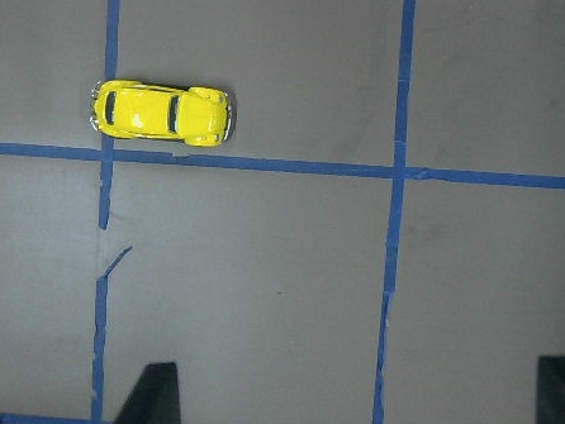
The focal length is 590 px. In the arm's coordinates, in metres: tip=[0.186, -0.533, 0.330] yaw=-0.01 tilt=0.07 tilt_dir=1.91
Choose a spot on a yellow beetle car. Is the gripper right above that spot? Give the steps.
Yellow beetle car: at (128, 109)
Going straight down, the gripper lands at: (336, 217)
Offset right in the picture ~ -0.163 m
Offset up in the picture ~ 0.091 m
Picture right, in the arm's axes = (cos(yaw), sin(yaw)) = (cos(-0.01), sin(-0.01)) = (1.000, -0.010)
Picture up, in the arm's axes = (-sin(yaw), cos(yaw)) = (0.010, 1.000)
Move = offset right * picture right + offset up * picture up = -0.163 * (1.000, -0.010) + 0.091 * (0.010, 1.000) = (-0.162, 0.093) m
Goal = tip + move = (0.186, -0.533) + (-0.162, 0.093) = (0.024, -0.440) m
Length of the move = sqrt((-0.162)**2 + 0.093**2) = 0.187 m
Lined up (within 0.02 m)? 0.187 >= 0.02, so no
